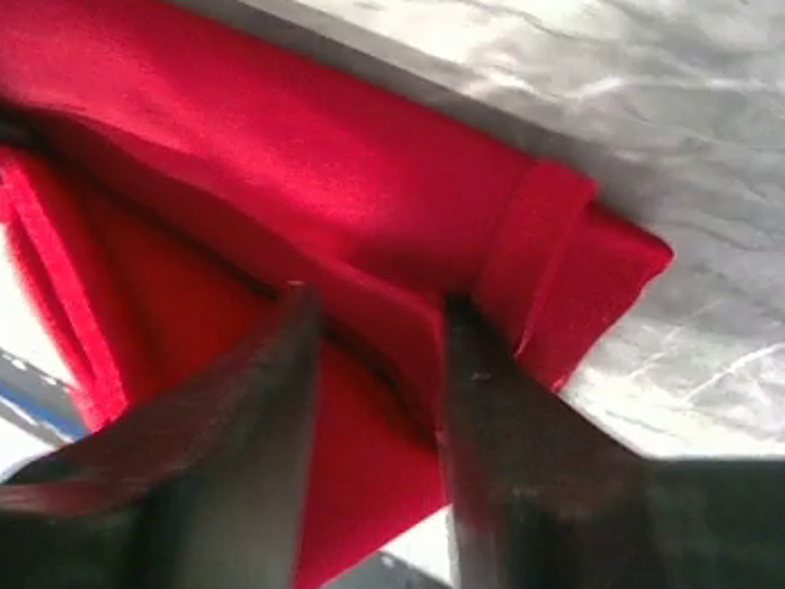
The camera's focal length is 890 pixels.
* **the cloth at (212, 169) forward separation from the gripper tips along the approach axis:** 2.0 centimeters.
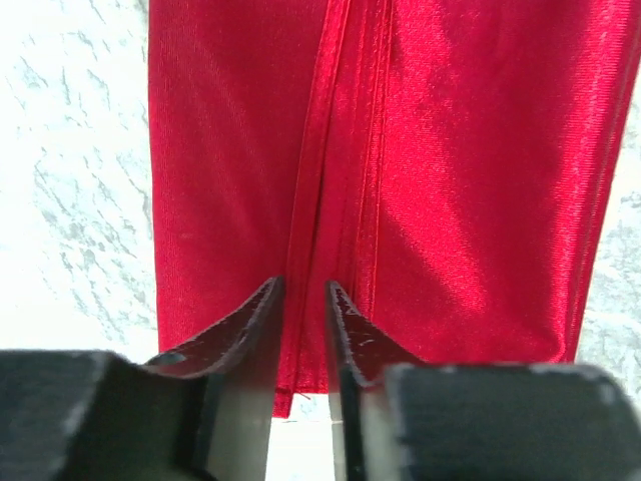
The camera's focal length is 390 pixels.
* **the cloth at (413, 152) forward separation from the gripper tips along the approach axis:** 2.7 centimeters.
